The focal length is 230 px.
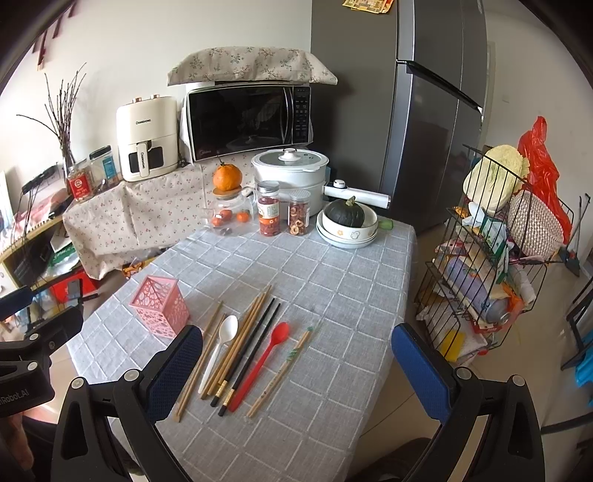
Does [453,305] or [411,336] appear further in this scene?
[453,305]

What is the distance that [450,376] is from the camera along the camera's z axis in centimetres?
6.3

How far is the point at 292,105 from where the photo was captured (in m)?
0.68

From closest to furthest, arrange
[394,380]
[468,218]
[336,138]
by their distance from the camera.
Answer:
1. [468,218]
2. [394,380]
3. [336,138]

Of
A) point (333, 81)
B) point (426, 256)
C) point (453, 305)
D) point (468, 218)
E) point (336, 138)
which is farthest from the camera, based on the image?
point (426, 256)

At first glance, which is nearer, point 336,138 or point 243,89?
point 243,89

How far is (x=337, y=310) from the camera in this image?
0.45 meters

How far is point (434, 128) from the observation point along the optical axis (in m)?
0.68

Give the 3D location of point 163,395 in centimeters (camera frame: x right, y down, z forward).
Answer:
(-5.1, 5.1, 6.4)

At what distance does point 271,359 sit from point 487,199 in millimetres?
567

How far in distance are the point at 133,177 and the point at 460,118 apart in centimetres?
140.5

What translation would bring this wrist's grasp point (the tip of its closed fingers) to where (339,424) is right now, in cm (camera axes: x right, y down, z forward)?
(6.1, 21.0, 14.8)

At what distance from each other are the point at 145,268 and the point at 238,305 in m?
0.30

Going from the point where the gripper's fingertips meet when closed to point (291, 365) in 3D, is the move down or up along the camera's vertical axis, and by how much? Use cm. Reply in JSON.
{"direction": "down", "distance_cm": 14.0}

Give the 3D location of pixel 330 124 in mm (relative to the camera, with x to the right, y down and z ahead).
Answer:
(147, -612, 885)

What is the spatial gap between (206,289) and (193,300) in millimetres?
41

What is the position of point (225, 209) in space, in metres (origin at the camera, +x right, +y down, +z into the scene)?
(-0.200, -0.142, 0.599)

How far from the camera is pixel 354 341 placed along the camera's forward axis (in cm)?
39.6

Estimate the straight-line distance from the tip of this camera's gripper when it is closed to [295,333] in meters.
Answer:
0.30

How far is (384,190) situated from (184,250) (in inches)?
28.60

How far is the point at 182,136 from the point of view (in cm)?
64.6

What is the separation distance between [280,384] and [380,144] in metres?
0.82

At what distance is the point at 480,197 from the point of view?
1.278ft

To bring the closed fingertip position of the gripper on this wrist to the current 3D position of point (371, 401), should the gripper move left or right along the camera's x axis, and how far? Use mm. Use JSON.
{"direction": "right", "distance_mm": 117}

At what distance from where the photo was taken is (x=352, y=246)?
0.58 meters

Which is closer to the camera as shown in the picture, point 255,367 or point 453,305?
point 255,367

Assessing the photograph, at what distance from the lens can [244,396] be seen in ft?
1.01
